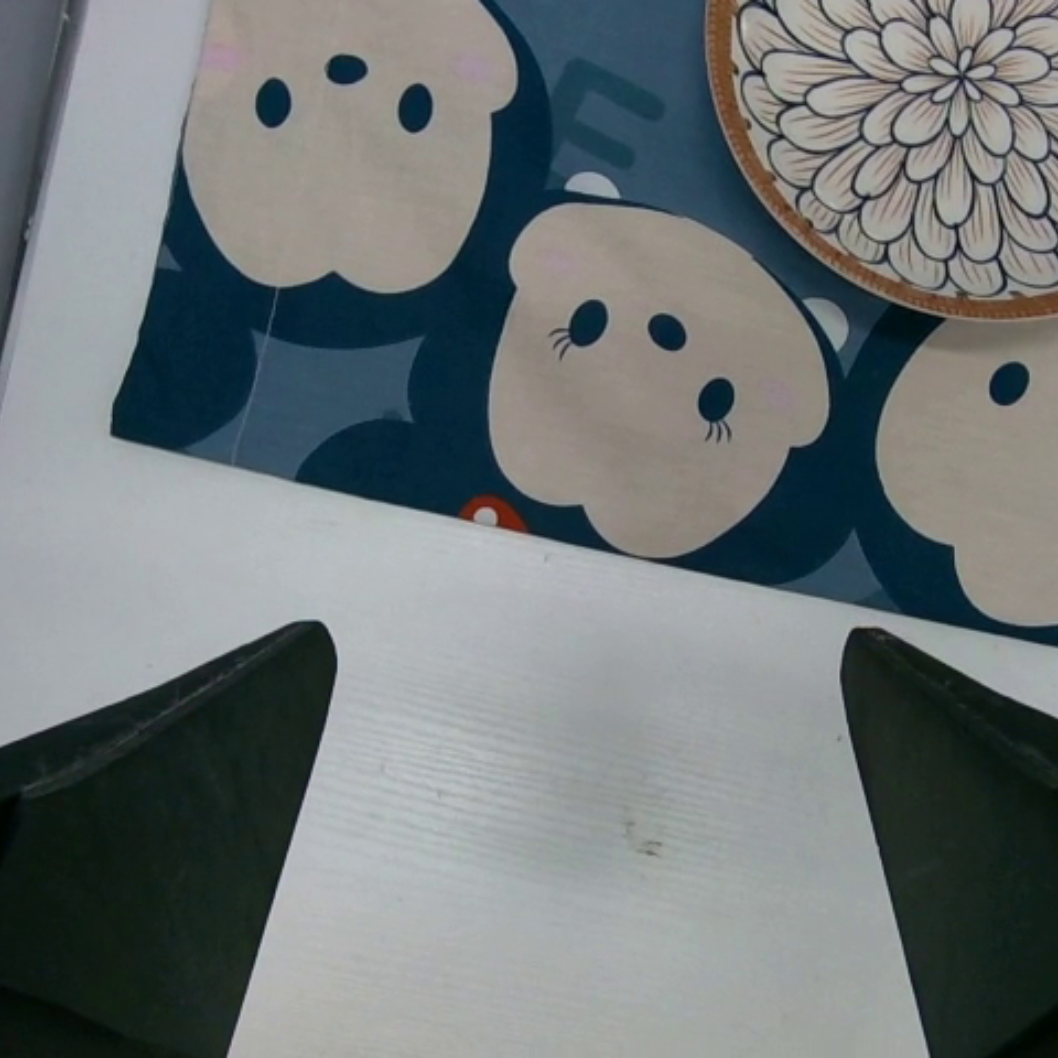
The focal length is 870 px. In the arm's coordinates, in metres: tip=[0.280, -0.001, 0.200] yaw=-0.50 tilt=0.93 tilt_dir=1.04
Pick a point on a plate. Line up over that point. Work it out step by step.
Plate: at (984, 159)
Spot straight below the gripper: (589, 609)
Gap right in the picture ≈ 0.152 m
Gap up in the picture ≈ 0.173 m
Picture right, in the arm's axes = (cos(yaw), sin(yaw)) = (cos(-0.50), sin(-0.50)) = (0.878, -0.479)
Picture up, in the arm's axes = (-sin(yaw), cos(yaw)) = (0.479, 0.878)
Move = gap right · picture right + gap up · picture up = 0.152 · (0.878, -0.479) + 0.173 · (0.479, 0.878) = (0.216, 0.079) m
New position = tip + move = (0.280, -0.001) + (0.216, 0.079) = (0.496, 0.078) m
Distance to move = √(0.216² + 0.079²) = 0.230 m
Lined up already (within 0.02 m)? 0.230 ≥ 0.02, so no
